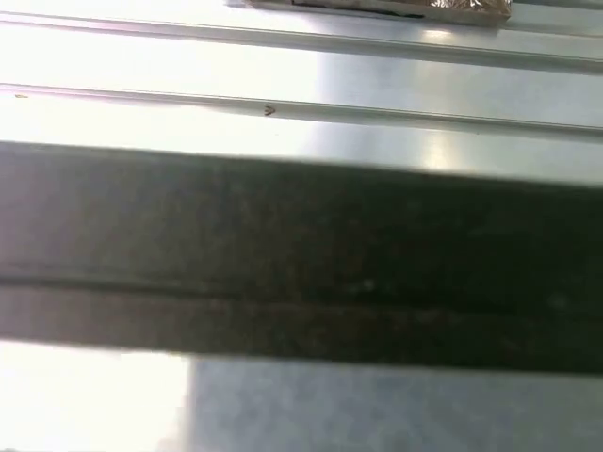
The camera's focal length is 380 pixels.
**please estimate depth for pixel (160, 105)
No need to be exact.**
The camera is 206 mm from pixel (160, 105).

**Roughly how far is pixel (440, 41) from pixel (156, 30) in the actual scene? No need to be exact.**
Close to 156 mm.

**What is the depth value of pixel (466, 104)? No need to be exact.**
Close to 204 mm.

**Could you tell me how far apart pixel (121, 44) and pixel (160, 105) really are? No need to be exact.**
approx 38 mm

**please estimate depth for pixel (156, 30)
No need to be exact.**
203 mm, roughly.

